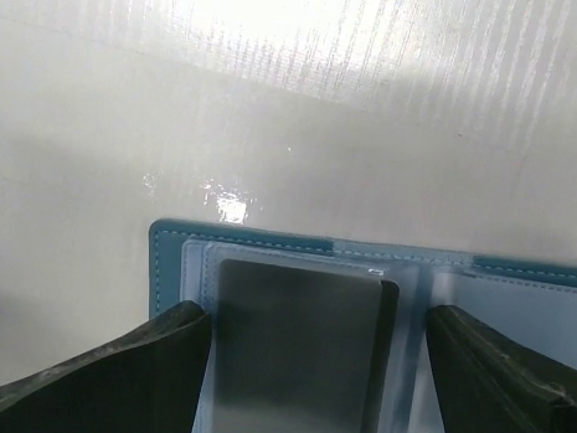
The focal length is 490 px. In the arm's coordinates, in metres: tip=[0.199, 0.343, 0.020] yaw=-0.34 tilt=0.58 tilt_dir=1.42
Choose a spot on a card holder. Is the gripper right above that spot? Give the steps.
Card holder: pixel (318, 419)
Going straight down, the gripper lands at: (320, 310)
Gap right in the picture ≈ 0.000 m
Gap up in the picture ≈ -0.039 m
Picture right, in the arm's axes = (cos(yaw), sin(yaw)) = (cos(-0.34), sin(-0.34)) = (0.943, -0.333)
Picture up, in the arm's axes = (-sin(yaw), cos(yaw)) = (0.333, 0.943)
Move = gap right × picture right + gap up × picture up = 0.000 × (0.943, -0.333) + (-0.039) × (0.333, 0.943) = (-0.013, -0.037) m
Target = tip + move = (0.199, 0.343) + (-0.013, -0.037) = (0.186, 0.306) m
Length of the move = √((-0.013)² + (-0.037)²) = 0.039 m
Lined up (within 0.02 m)? 0.039 ≥ 0.02, so no
